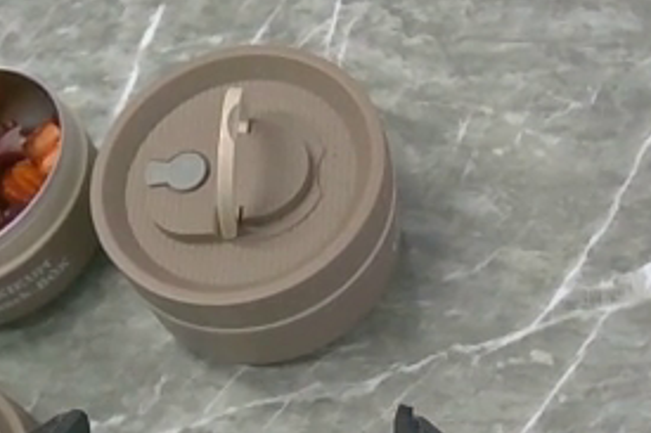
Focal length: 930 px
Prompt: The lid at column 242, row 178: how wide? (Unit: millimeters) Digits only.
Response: 112

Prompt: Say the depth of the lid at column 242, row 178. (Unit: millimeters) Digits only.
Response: 350

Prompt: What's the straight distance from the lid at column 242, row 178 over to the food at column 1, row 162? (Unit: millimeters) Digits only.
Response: 133

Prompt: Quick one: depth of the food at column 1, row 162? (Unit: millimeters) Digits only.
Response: 421

